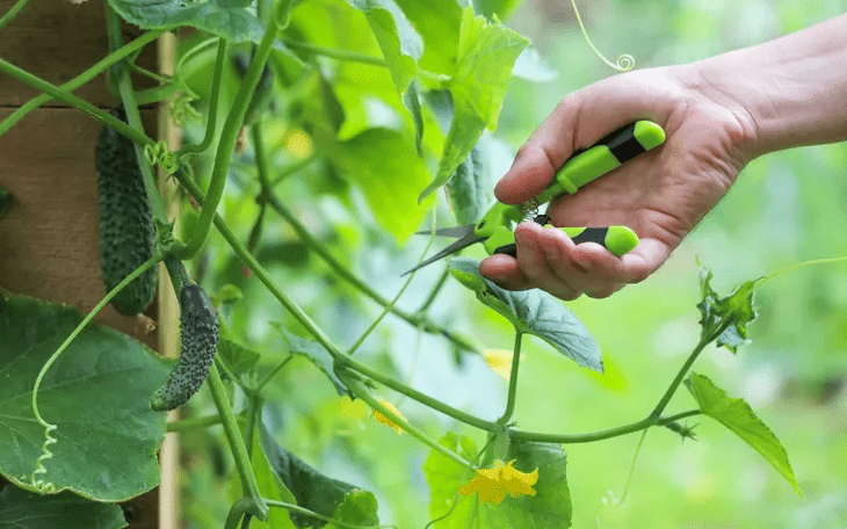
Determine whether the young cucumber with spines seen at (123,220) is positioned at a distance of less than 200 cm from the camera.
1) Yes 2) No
1
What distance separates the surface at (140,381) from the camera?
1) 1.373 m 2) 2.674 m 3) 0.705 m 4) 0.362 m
3
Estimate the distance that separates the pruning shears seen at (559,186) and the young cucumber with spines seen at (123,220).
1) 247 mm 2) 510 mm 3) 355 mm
1
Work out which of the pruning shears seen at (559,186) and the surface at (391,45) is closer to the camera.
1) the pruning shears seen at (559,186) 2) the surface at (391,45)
2
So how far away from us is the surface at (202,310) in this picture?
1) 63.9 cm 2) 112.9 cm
1
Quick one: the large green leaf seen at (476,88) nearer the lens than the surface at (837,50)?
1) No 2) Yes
2
